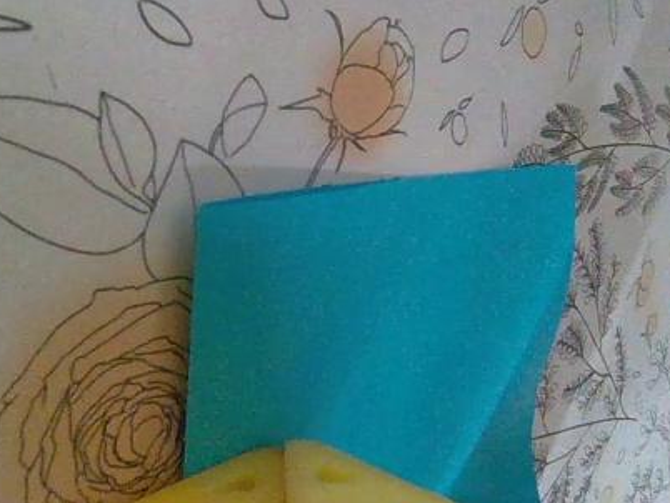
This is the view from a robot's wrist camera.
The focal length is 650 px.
Would you say point (504, 315) is behind point (369, 485), depth-wise, from the camera's view? True or false?

True.

Point (22, 84) or point (299, 282), farther from camera?

Point (299, 282).

Can you tell how far point (147, 64) is from the camera? (in centimetres)

~6.8 cm.

Please verify whether the lens is less than 3.5 cm from point (149, 147). True or false?

False.

So is point (159, 79) further from the camera than 5 cm, would you say? True or false?

True.

